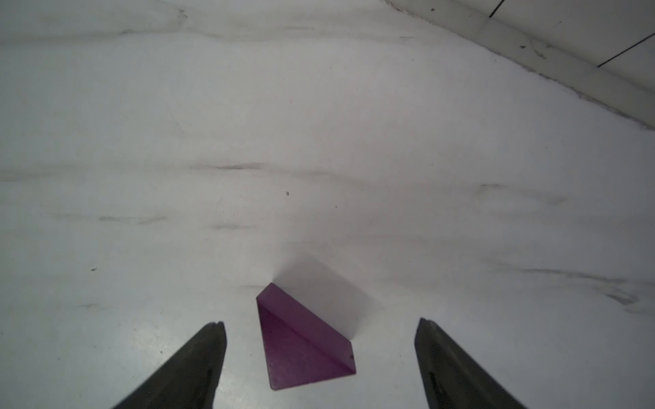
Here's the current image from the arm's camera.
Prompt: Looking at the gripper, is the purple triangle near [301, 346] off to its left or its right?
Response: Left

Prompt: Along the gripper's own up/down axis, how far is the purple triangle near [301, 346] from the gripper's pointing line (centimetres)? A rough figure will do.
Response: 2 centimeters down

